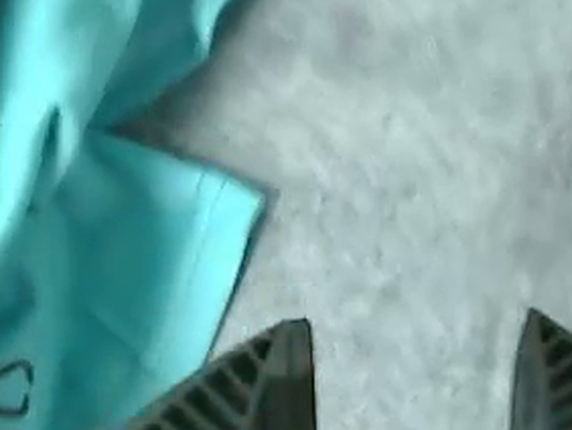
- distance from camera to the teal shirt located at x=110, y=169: 21 cm
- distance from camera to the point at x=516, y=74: 20 cm
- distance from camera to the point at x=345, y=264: 21 cm
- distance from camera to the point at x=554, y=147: 20 cm
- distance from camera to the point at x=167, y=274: 22 cm
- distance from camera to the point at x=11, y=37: 18 cm
